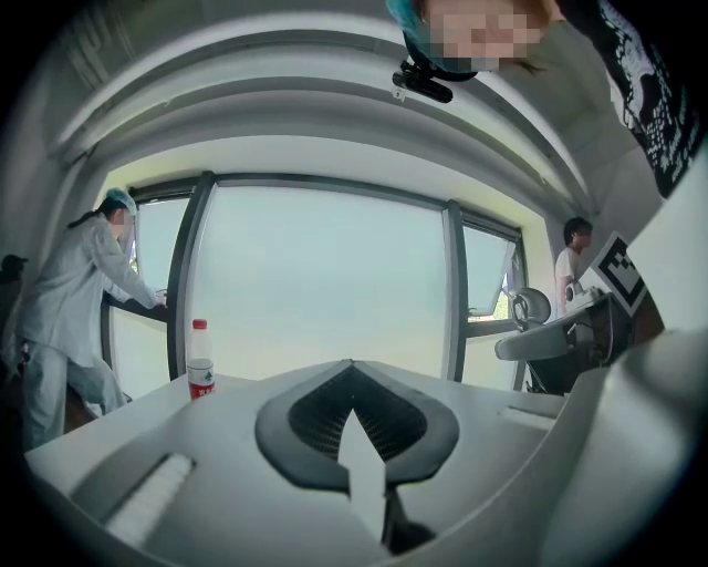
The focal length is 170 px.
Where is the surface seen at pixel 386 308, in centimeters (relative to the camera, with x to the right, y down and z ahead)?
(19.2, 16.3, 95.4)

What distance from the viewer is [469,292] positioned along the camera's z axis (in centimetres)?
126.3

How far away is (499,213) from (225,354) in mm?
2146

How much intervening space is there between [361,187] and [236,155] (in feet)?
2.474

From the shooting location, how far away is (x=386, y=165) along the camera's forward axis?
0.793 metres

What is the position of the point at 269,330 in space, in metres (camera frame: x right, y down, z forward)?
(-0.455, 0.271, 0.824)

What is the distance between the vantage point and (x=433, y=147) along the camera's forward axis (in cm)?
73.8

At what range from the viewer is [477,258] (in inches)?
49.66

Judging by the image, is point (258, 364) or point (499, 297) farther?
point (499, 297)

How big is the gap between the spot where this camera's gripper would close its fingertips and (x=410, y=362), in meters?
1.002

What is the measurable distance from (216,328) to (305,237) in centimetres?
73.8

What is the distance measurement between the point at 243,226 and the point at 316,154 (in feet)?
1.929

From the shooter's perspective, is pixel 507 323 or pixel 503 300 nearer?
pixel 507 323

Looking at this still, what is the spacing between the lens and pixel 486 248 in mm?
1282

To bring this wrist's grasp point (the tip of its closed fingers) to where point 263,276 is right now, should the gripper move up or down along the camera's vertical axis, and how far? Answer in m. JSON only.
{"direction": "up", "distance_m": 0.077}

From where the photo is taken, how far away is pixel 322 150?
70.3 cm

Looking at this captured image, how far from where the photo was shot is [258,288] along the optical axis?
84.2cm

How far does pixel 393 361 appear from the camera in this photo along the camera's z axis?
3.013ft

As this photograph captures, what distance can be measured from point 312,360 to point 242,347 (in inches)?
15.59

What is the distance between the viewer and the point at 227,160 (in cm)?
68.8

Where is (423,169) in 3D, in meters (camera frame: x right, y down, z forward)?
(0.385, -0.614, 0.787)

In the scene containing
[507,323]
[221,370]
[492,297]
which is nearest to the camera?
[221,370]

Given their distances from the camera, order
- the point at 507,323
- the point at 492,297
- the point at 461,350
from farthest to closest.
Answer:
the point at 492,297
the point at 507,323
the point at 461,350

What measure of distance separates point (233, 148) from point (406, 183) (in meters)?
1.003

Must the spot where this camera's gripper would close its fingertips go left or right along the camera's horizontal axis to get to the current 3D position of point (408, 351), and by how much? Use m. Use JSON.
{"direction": "right", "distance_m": 0.327}

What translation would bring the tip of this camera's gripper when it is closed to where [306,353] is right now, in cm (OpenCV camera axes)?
(-26.1, 34.5, 73.3)

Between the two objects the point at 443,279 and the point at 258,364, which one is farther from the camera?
the point at 443,279
